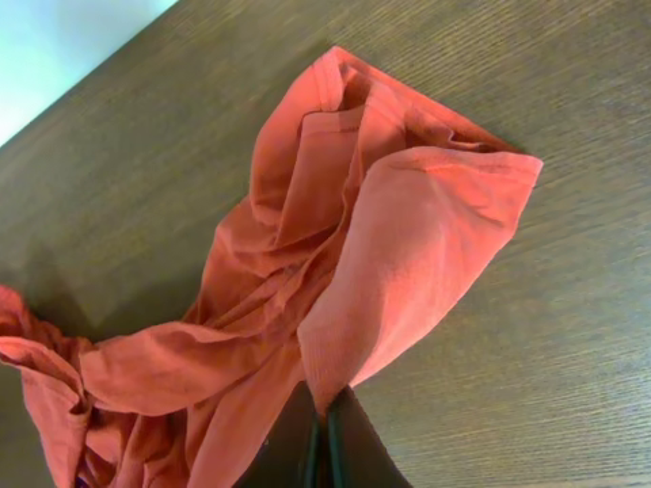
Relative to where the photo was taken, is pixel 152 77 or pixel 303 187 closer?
pixel 303 187

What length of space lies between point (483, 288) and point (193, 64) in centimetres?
25.3

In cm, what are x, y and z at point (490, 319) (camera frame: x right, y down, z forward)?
(10.1, 4.6, 27.0)

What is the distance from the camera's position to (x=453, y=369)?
0.930ft

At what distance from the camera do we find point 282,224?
0.914 feet

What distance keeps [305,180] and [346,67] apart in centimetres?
7.3

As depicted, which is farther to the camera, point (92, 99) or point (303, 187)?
point (92, 99)

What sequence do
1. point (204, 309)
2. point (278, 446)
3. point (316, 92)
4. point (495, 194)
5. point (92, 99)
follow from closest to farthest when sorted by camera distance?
point (278, 446) < point (495, 194) < point (316, 92) < point (204, 309) < point (92, 99)

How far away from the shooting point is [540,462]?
272 millimetres

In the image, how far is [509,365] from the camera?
271 mm

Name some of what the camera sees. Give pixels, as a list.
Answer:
- shirt (353, 258)

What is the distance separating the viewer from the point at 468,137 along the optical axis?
10.00 inches

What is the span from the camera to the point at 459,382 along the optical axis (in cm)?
28.4

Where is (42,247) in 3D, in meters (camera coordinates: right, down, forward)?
(-0.265, 0.003, 0.408)

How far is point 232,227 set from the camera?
30.2cm

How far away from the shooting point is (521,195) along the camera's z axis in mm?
245

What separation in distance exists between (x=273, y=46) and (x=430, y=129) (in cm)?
12.2

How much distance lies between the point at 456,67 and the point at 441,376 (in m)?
0.192
